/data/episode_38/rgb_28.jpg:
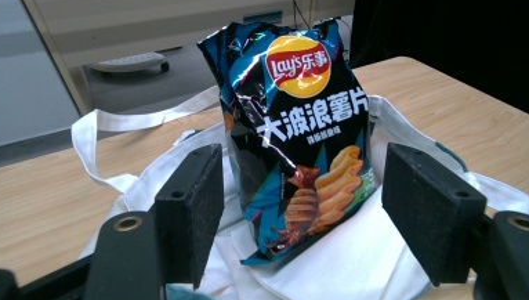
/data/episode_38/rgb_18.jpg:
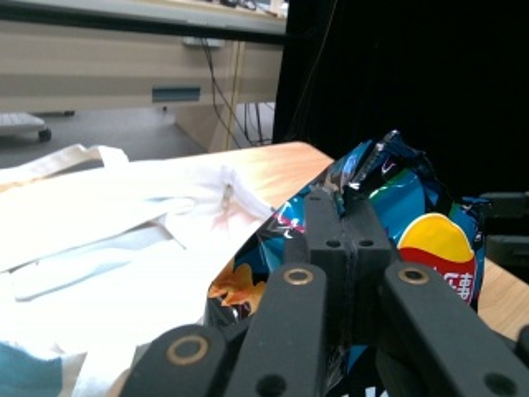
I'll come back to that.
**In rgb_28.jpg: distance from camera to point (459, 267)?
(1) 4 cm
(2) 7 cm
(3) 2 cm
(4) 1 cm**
2

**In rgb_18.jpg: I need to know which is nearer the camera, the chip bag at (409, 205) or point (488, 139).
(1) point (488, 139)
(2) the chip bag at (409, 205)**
2

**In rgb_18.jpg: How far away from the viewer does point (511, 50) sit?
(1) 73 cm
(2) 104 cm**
2

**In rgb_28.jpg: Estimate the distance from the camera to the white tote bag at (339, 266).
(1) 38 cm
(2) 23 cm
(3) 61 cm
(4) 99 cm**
2

